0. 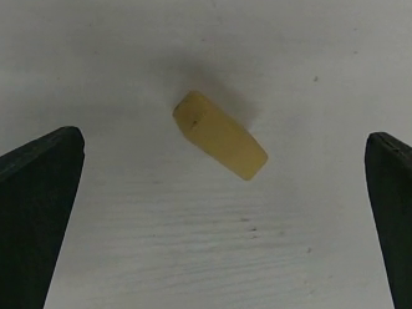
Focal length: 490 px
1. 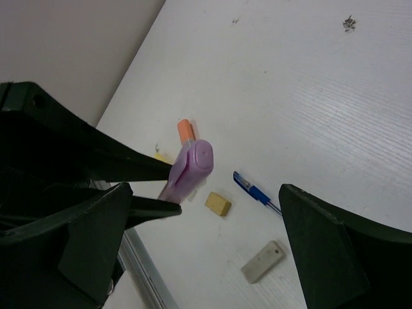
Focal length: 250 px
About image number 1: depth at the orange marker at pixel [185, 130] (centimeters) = 42.2
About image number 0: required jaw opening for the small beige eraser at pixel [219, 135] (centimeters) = 1.5
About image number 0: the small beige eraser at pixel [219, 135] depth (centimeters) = 16.7
